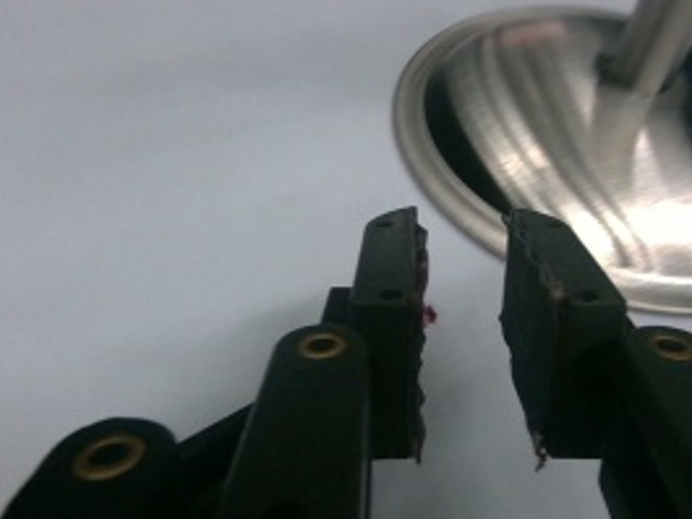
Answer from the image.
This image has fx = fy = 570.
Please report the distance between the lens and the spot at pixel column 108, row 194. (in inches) 6.4 inches
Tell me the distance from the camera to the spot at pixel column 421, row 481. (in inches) 4.4 inches
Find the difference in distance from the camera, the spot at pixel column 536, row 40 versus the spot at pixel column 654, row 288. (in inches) 2.4 inches
